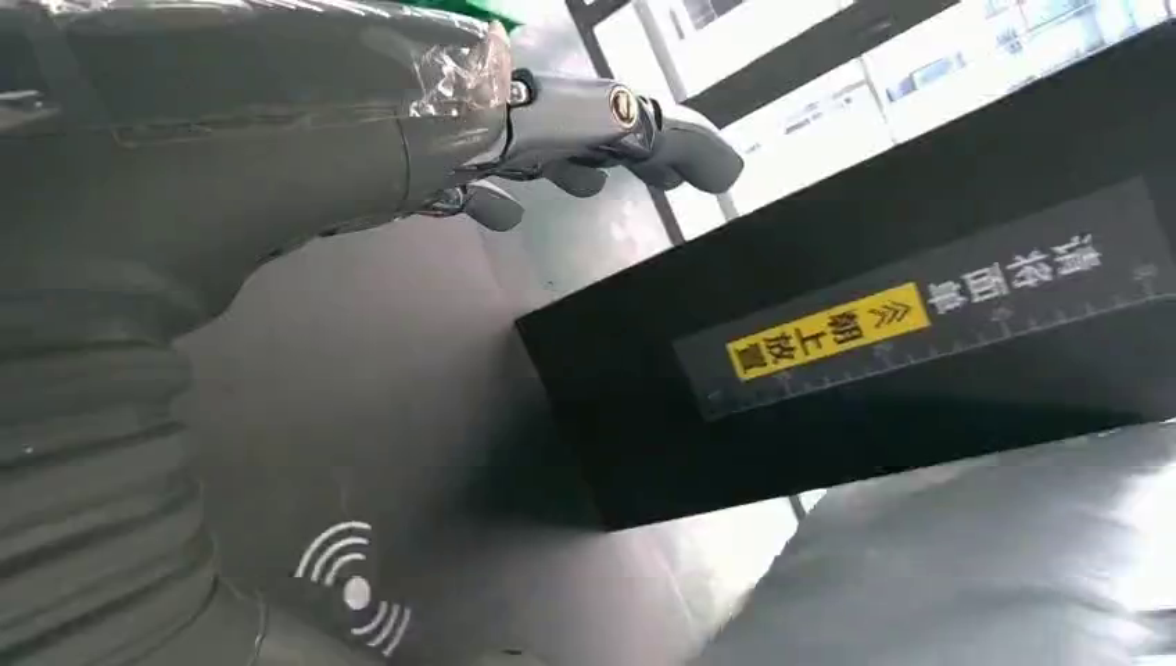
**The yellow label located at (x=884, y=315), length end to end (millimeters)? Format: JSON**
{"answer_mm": 91}

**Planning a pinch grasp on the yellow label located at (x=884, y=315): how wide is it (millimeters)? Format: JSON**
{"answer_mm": 21}

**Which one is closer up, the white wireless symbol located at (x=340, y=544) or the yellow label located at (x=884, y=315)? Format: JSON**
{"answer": "white wireless symbol"}

